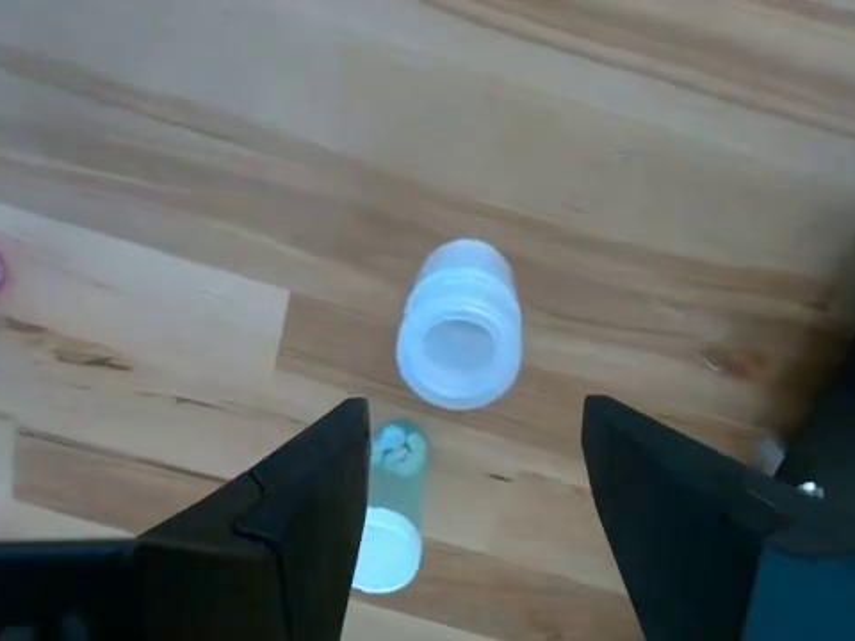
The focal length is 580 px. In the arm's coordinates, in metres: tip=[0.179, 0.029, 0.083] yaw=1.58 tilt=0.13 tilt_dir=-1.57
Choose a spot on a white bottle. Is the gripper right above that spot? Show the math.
White bottle: pixel (460, 330)
Going straight down, the gripper lands at: (495, 339)
Offset right in the image ~ -0.009 m
Offset up in the image ~ 0.002 m
Image right, in the arm's axes = (cos(yaw), sin(yaw)) = (cos(1.58), sin(1.58)) = (-0.009, 1.000)
Image up, in the arm's axes = (-sin(yaw), cos(yaw)) = (-1.000, -0.009)
Move = offset right * image right + offset up * image up = -0.009 * (-0.009, 1.000) + 0.002 * (-1.000, -0.009) = (-0.002, -0.009) m
Target = tip + move = (0.179, 0.029) + (-0.002, -0.009) = (0.177, 0.020) m
Distance to move = sqrt((-0.002)**2 + (-0.009)**2) = 0.009 m
Lined up (within 0.02 m)? 0.009 < 0.02, so yes
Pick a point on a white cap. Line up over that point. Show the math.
White cap: pixel (389, 561)
Going straight down, the gripper lands at: (495, 339)
Offset right in the image ~ -0.028 m
Offset up in the image ~ -0.070 m
Image right, in the arm's axes = (cos(yaw), sin(yaw)) = (cos(1.58), sin(1.58)) = (-0.009, 1.000)
Image up, in the arm's axes = (-sin(yaw), cos(yaw)) = (-1.000, -0.009)
Move = offset right * image right + offset up * image up = -0.028 * (-0.009, 1.000) + (-0.070) * (-1.000, -0.009) = (0.070, -0.027) m
Target = tip + move = (0.179, 0.029) + (0.070, -0.027) = (0.249, 0.002) m
Distance to move = sqrt(0.070**2 + (-0.027)**2) = 0.075 m
Lined up to begin with (within 0.02 m)? 0.075 >= 0.02, so no
